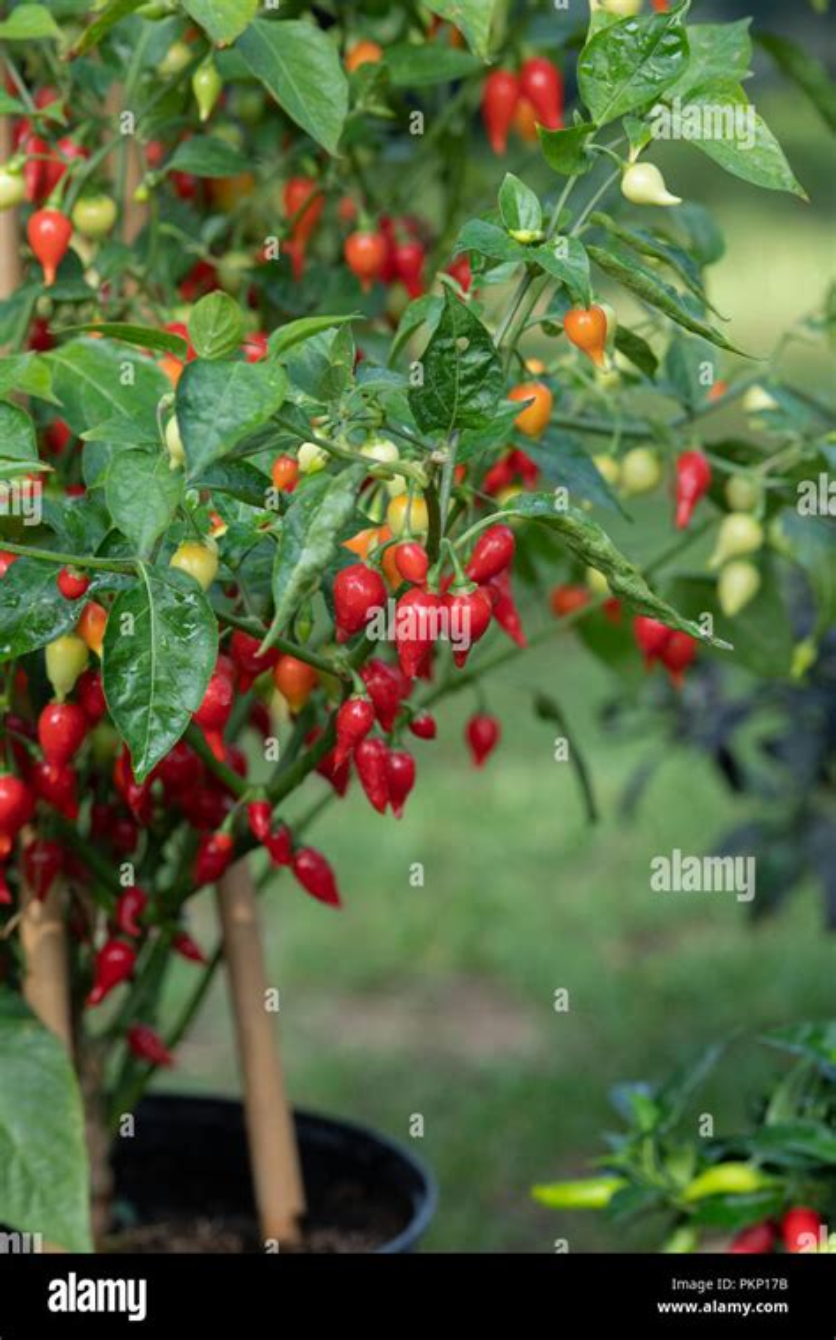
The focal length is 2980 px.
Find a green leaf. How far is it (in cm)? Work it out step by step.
Pixel: (604, 559)
Endpoints: (519, 494), (729, 649)
Size in pixels = sqrt((729 - 519)**2 + (649 - 494)**2) = 261 px
Actual size ~ 9.0 cm
Depth = focal length * actual size / size in pixels = 2980 * 9.0 / 261 = 102.8 cm
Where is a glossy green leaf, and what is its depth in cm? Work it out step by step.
Pixel: (157, 662)
Endpoints: (141, 780), (170, 568)
Size in pixels = sqrt((170 - 141)**2 + (780 - 568)**2) = 214 px
Actual size ~ 7.3 cm
Depth = focal length * actual size / size in pixels = 2980 * 7.3 / 214 = 101.7 cm
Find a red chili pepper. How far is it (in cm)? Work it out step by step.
Pixel: (417, 628)
Endpoints: (408, 677), (422, 591)
Size in pixels = sqrt((422 - 408)**2 + (677 - 591)**2) = 87 px
Actual size ~ 3.1 cm
Depth = focal length * actual size / size in pixels = 2980 * 3.1 / 87 = 106.2 cm
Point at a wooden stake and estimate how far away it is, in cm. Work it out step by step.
Pixel: (260, 1062)
Endpoints: (231, 868), (284, 1242)
Size in pixels = sqrt((284 - 231)**2 + (1242 - 868)**2) = 378 px
Actual size ~ 18.6 cm
Depth = focal length * actual size / size in pixels = 2980 * 18.6 / 378 = 146.6 cm
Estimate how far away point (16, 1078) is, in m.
1.202
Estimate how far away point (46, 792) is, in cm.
120.3
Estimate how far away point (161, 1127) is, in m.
1.608
